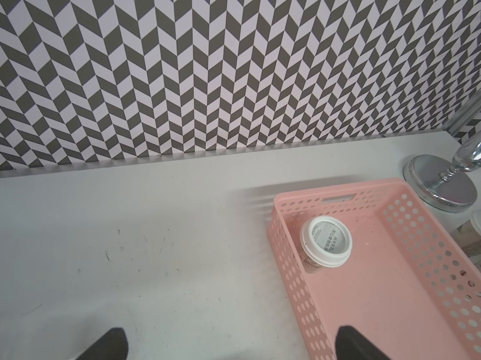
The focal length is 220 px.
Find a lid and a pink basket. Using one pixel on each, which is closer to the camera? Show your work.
Lid: pixel (326, 235), depth ≈ 32.1 cm
Pink basket: pixel (408, 289), depth ≈ 36.5 cm
Compare the depths: 32.1 < 36.5
Answer: lid
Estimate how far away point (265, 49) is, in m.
0.37
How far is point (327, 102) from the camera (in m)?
0.49
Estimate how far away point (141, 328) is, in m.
0.29
